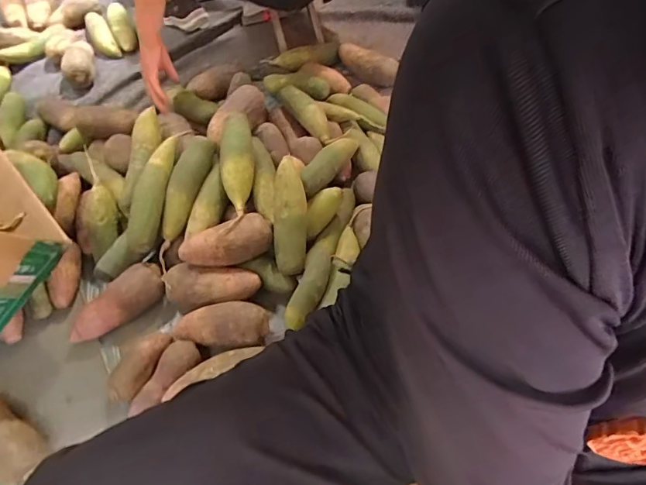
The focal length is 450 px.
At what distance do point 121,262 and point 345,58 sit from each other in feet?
2.457

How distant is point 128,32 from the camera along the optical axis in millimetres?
1247

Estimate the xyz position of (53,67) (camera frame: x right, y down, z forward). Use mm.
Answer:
(-770, -500, 1279)

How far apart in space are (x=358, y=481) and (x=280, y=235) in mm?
475

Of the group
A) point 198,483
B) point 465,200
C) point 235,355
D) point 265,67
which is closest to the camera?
point 465,200

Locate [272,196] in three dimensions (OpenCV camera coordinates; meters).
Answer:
(-0.096, -0.087, 0.848)

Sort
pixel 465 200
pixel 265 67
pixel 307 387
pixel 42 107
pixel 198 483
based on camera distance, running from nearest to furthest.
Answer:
pixel 465 200 → pixel 198 483 → pixel 307 387 → pixel 42 107 → pixel 265 67

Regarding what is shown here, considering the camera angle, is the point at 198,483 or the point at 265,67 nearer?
the point at 198,483

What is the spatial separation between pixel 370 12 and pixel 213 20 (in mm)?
471

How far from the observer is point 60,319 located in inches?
33.73

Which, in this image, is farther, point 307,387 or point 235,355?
point 235,355

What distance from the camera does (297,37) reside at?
142.0 centimetres

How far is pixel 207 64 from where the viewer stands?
50.66 inches

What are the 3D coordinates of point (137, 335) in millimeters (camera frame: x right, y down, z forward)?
(-346, 173, 837)

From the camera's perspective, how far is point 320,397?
1.256ft

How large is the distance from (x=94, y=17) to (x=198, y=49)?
322 millimetres

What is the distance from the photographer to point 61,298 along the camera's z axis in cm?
85.3

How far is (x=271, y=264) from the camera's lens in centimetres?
83.6

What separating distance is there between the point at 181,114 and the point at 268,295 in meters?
0.474

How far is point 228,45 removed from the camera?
132.1cm

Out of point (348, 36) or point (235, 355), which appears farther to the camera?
point (348, 36)

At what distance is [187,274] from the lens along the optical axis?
2.632ft

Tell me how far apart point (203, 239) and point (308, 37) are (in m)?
0.942
